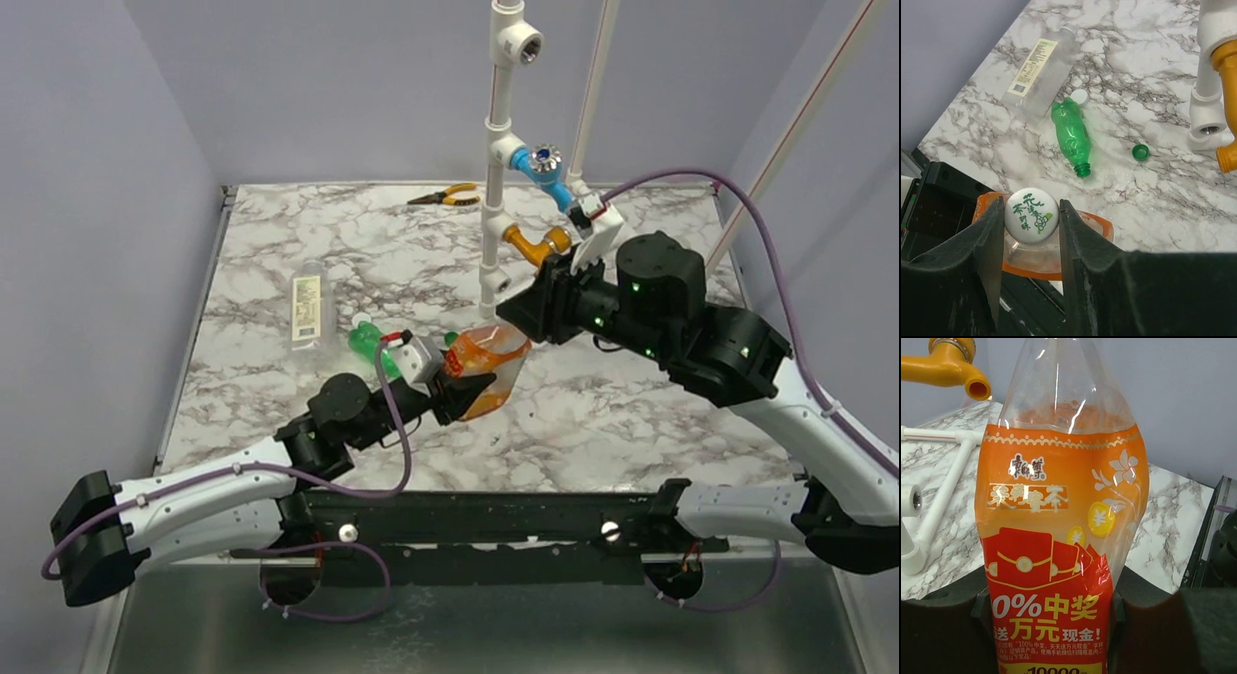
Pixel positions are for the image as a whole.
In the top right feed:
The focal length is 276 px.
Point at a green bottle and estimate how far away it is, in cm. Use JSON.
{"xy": [1070, 136], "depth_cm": 51.7}
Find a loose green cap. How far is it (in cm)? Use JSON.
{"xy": [1141, 151], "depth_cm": 50.3}
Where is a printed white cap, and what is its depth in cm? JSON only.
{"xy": [1031, 212], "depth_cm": 14.0}
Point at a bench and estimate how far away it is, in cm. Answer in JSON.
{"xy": [1156, 210], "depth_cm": 47.2}
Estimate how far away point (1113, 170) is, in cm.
52.1
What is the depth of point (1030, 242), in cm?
13.9
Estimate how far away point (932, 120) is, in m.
0.778
